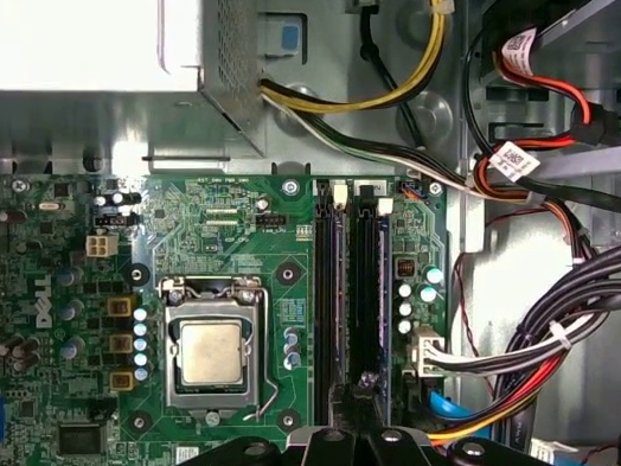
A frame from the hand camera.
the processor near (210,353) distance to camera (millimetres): 234
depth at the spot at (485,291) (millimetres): 257
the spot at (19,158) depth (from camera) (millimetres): 237
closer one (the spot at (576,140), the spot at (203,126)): spot at (203,126)
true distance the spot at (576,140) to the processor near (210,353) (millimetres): 185
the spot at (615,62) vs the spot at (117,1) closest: spot at (117,1)
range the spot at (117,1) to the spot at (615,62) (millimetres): 197
